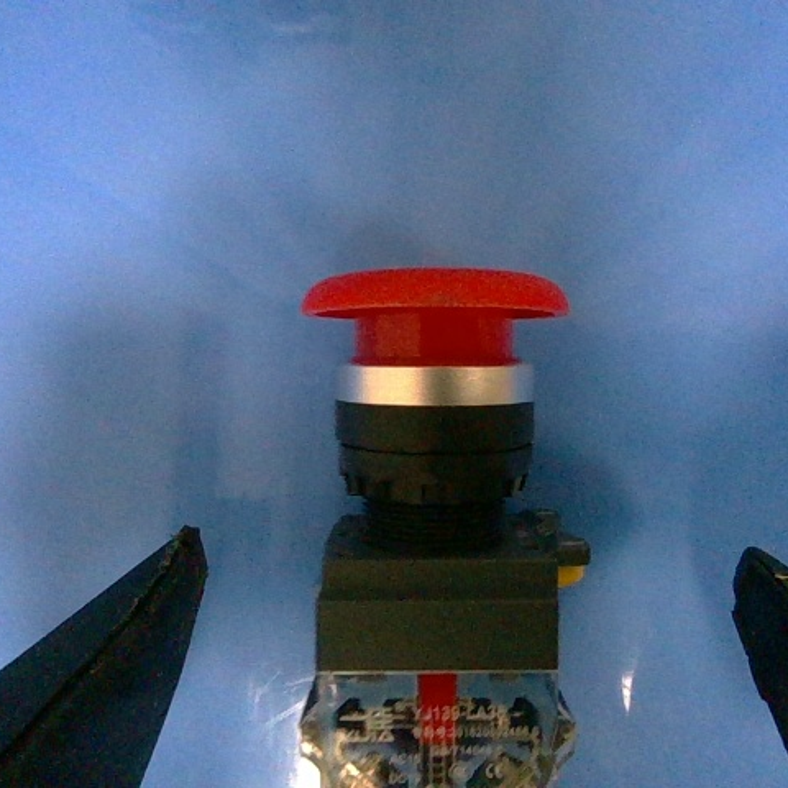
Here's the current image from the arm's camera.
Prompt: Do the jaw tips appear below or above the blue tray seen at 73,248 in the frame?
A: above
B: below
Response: B

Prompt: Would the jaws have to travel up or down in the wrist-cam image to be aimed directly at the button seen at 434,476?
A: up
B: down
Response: A

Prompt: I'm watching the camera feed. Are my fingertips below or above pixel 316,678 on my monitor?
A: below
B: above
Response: B

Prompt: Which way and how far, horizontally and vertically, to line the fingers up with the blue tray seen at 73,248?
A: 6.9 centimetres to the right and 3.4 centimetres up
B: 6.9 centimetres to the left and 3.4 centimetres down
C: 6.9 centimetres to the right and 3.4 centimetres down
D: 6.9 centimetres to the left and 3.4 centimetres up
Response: D

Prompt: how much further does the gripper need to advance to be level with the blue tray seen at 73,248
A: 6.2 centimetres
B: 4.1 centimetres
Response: B

